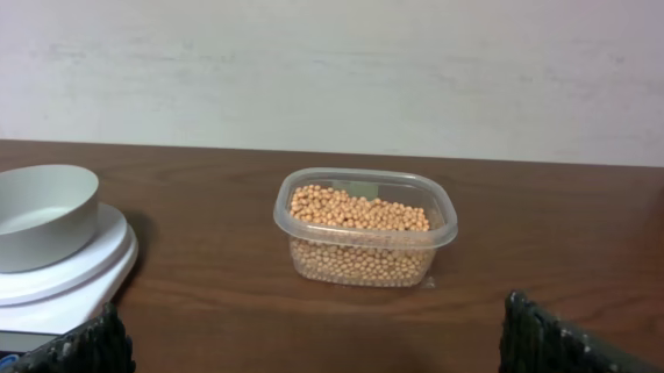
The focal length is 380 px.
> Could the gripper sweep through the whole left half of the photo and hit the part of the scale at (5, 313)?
yes
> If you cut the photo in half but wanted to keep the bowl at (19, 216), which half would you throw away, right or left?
right
